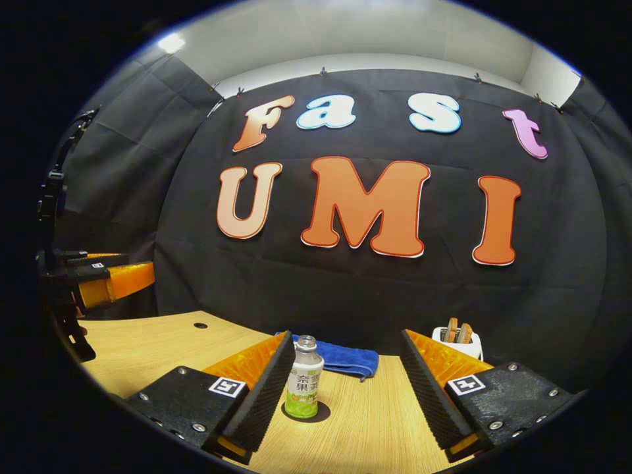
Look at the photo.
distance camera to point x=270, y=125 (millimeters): 662
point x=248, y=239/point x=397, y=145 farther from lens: point x=248, y=239
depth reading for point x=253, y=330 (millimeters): 570
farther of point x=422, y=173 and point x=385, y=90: point x=385, y=90
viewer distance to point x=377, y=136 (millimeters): 494
